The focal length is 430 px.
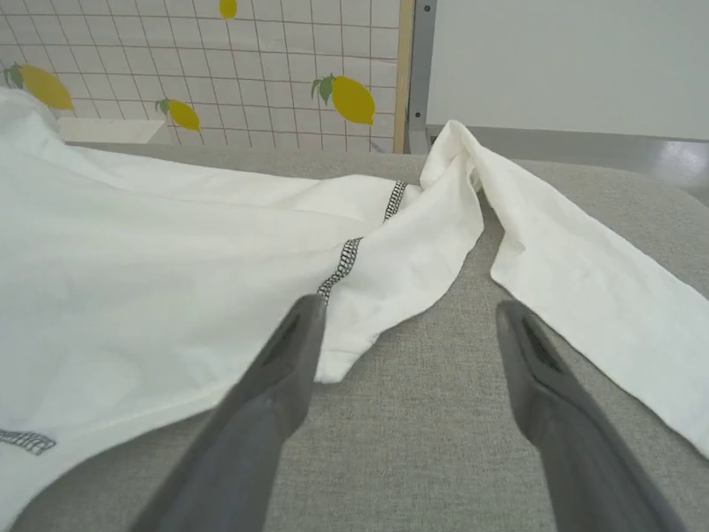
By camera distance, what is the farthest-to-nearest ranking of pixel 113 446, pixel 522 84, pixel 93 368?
1. pixel 522 84
2. pixel 93 368
3. pixel 113 446

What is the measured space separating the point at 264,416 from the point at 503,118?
104.3 cm

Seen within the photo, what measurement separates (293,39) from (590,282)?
67.7 centimetres

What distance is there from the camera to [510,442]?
184 millimetres

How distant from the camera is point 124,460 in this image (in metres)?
0.181

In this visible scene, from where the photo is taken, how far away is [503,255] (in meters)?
0.268

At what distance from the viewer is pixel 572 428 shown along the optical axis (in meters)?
0.072

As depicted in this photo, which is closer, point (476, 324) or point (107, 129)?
point (476, 324)

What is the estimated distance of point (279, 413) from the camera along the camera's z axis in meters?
0.078

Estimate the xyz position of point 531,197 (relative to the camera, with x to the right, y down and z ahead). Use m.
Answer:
(0.127, -0.049, 0.299)

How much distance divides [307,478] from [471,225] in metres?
0.184

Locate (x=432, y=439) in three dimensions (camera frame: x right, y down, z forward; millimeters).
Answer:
(34, 76, 185)

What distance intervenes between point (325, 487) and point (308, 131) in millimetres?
782

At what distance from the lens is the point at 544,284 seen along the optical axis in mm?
254

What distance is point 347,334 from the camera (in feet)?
0.705

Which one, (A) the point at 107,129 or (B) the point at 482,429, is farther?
(A) the point at 107,129

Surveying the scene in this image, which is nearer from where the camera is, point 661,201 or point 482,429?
point 482,429

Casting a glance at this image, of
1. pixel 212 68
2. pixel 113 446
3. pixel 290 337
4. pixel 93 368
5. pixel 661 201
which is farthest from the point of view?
pixel 212 68

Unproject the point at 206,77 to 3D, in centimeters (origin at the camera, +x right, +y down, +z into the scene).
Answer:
(-26.9, -34.5, 81.2)

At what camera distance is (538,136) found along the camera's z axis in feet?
3.353

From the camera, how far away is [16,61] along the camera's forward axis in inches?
32.37

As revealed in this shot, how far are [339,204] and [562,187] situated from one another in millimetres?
198

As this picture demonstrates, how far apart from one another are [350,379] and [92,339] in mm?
128
